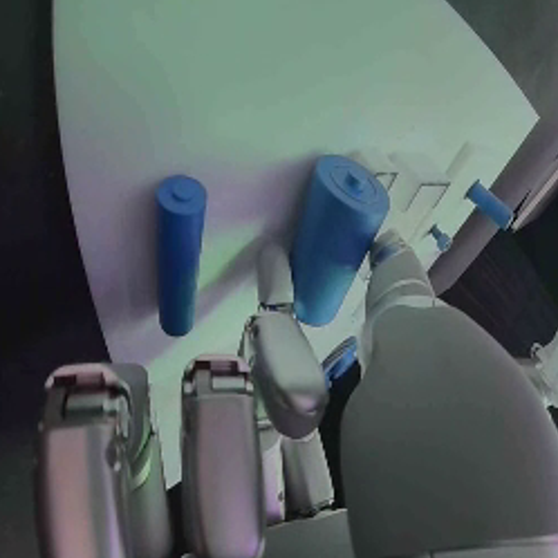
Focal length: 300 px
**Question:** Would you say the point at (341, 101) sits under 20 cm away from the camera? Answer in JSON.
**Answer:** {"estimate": true}

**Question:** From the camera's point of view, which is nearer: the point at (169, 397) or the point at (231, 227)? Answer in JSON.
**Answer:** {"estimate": "point at (231, 227)"}

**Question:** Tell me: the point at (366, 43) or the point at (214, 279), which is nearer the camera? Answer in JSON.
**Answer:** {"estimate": "point at (366, 43)"}

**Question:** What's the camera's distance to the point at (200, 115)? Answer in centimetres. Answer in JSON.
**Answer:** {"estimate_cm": 8.1}

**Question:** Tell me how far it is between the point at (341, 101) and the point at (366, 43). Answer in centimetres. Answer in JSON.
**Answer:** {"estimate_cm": 2.0}

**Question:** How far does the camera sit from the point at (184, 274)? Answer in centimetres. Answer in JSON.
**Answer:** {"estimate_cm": 9.4}

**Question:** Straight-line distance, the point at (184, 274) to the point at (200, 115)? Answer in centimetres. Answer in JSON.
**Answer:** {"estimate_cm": 3.8}

